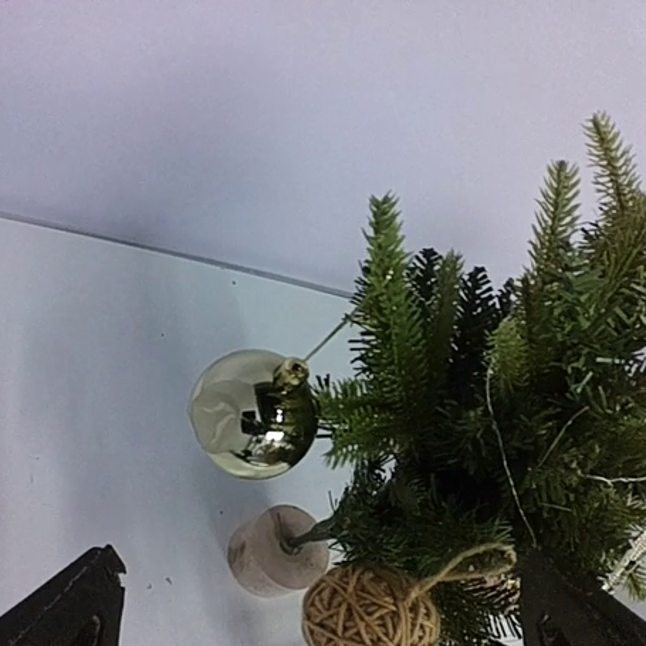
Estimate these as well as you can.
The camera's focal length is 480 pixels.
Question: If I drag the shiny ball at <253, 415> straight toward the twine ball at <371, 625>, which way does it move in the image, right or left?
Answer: Right

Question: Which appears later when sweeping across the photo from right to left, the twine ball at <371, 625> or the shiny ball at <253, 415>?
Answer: The shiny ball

